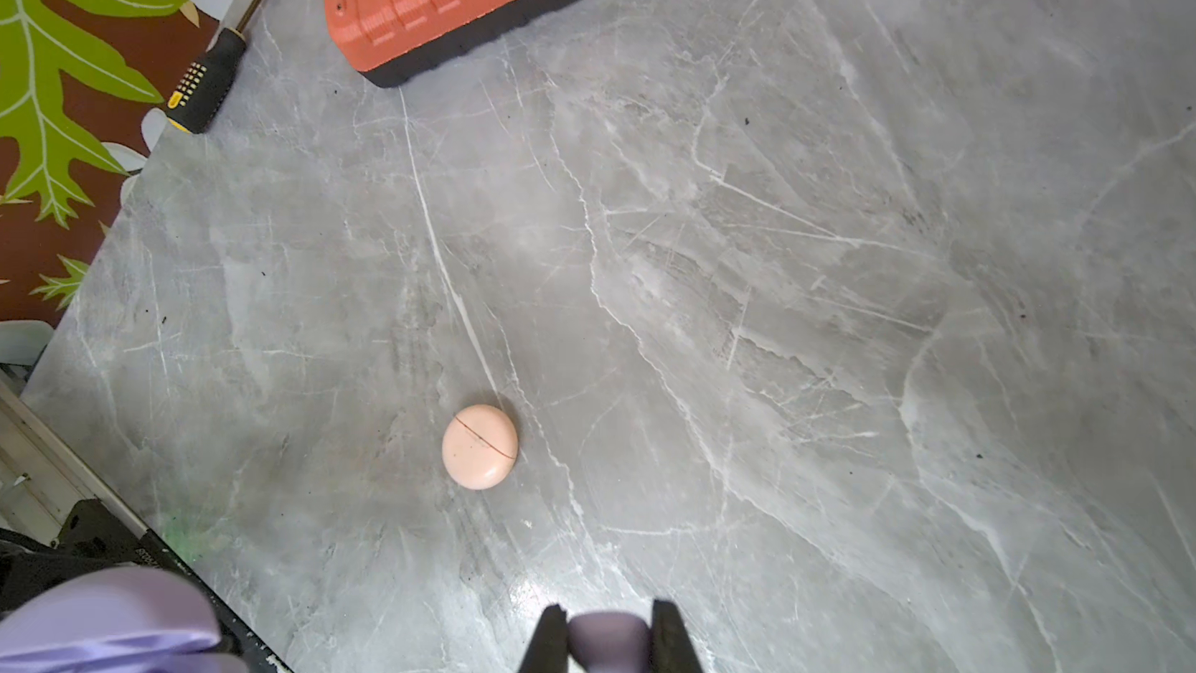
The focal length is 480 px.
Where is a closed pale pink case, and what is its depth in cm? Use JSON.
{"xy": [478, 446], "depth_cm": 30.1}
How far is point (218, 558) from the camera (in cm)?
36.2
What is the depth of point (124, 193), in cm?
50.5
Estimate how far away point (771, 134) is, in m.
0.31
